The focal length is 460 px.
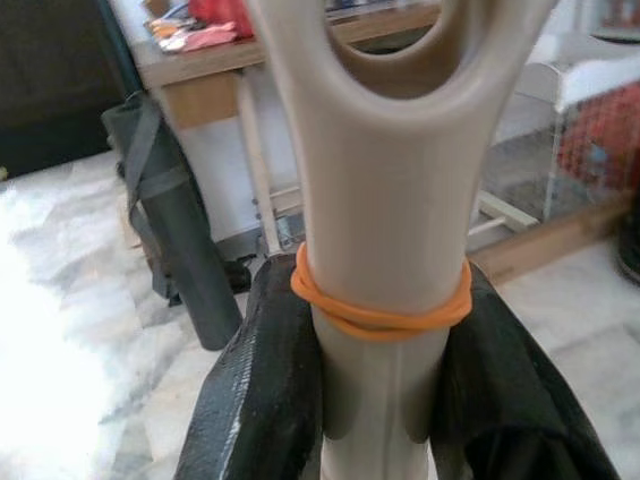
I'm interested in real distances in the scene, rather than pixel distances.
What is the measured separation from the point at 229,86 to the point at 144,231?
38.4cm

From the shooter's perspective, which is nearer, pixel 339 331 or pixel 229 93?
pixel 339 331

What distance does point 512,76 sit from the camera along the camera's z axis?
0.07 meters

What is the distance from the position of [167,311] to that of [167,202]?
1.534ft

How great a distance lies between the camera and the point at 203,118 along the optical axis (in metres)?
0.88

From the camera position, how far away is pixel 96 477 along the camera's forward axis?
3.100 feet

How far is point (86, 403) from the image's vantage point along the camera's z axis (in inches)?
43.37

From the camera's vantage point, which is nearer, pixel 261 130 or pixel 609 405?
pixel 609 405

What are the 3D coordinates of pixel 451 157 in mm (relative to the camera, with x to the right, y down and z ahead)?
(21, -13, 74)

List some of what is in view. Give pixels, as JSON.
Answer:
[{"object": "broom handle", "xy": [385, 257]}]

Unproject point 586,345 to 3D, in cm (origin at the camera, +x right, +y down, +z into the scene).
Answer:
(58.7, 23.3, 99.8)

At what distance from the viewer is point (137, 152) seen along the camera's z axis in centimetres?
93.6

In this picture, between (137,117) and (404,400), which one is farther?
(137,117)

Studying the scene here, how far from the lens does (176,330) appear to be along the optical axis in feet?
4.14

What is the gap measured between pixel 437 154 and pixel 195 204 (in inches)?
39.64

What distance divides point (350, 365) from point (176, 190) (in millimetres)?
975

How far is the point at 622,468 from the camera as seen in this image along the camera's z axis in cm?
79.0

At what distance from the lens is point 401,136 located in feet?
0.23
